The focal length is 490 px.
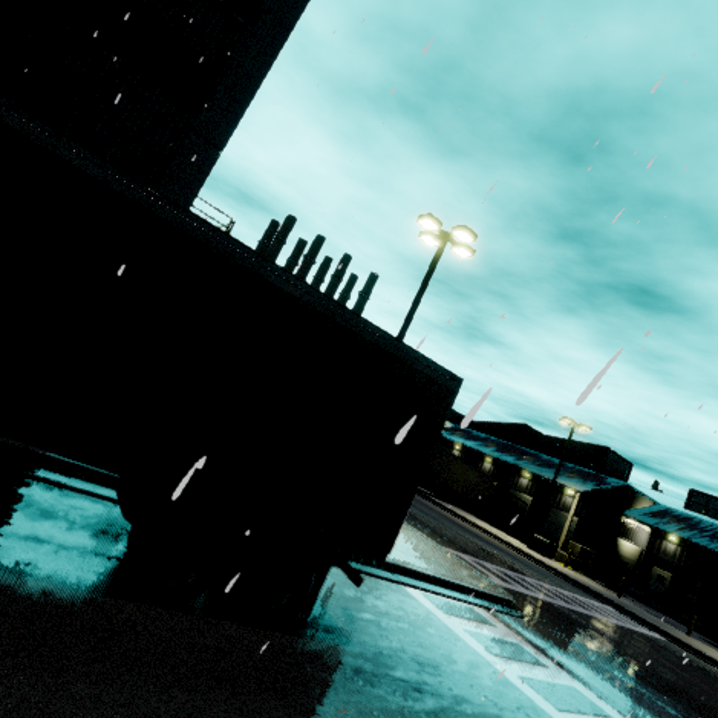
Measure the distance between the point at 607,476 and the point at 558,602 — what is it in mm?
27724

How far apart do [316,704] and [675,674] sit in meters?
16.7

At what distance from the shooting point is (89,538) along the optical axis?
21.0 feet

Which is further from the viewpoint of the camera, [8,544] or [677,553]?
[677,553]

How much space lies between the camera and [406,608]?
32.1 feet

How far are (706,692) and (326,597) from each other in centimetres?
1493

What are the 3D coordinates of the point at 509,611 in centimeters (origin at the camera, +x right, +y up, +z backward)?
(398, -667, -1346)

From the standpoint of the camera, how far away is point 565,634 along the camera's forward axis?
14396 millimetres

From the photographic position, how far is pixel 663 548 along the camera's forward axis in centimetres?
4368

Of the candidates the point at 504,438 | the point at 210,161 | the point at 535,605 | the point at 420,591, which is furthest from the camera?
the point at 504,438

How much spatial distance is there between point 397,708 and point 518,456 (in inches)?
1739

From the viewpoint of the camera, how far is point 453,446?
5901 cm

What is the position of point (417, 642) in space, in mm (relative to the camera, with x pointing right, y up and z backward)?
(947, -4593, -8307)

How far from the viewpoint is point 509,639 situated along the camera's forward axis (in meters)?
11.1

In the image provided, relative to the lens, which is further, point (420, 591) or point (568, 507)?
point (568, 507)

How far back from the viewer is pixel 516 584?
1921 cm

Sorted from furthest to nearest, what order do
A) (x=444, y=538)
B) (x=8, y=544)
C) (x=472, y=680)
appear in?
(x=444, y=538), (x=472, y=680), (x=8, y=544)

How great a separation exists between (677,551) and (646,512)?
4308 millimetres

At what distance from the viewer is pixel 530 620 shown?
14.0m

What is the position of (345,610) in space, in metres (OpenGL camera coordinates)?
(-0.22, -4.02, -8.18)

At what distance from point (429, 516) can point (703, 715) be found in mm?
16223

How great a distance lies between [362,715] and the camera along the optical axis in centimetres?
545
